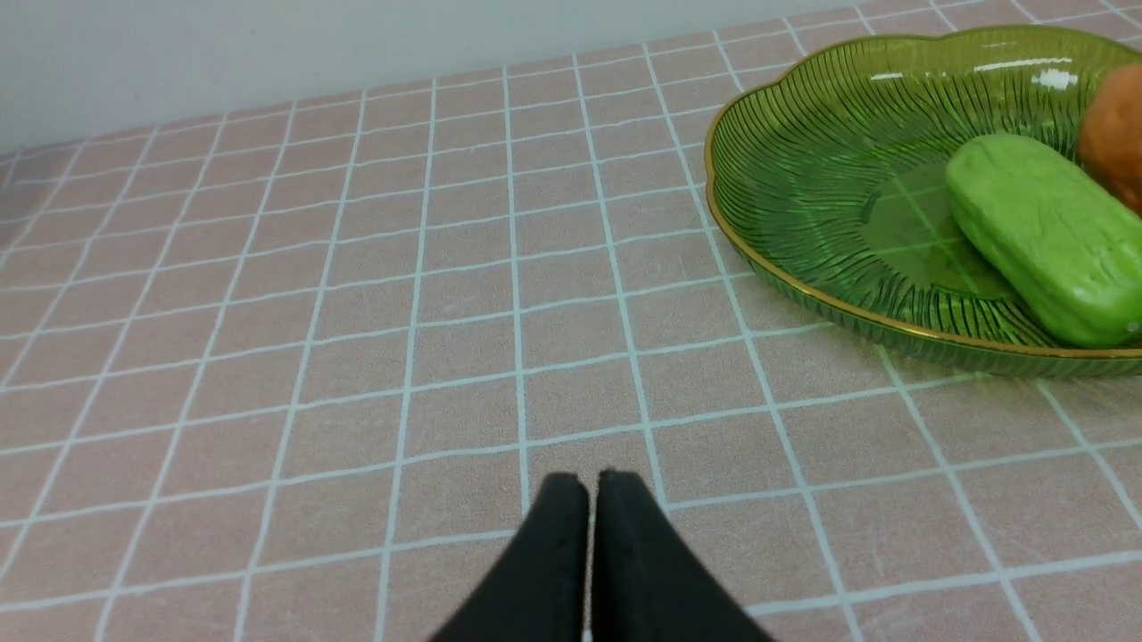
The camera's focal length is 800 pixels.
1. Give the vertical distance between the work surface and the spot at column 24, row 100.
Approximately 3.0 cm.
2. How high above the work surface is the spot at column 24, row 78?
Approximately 4.4 cm.
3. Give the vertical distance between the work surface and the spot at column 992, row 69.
Approximately 2.9 cm.
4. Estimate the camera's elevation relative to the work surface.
Approximately 22.5 cm.
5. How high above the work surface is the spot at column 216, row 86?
Approximately 1.7 cm.
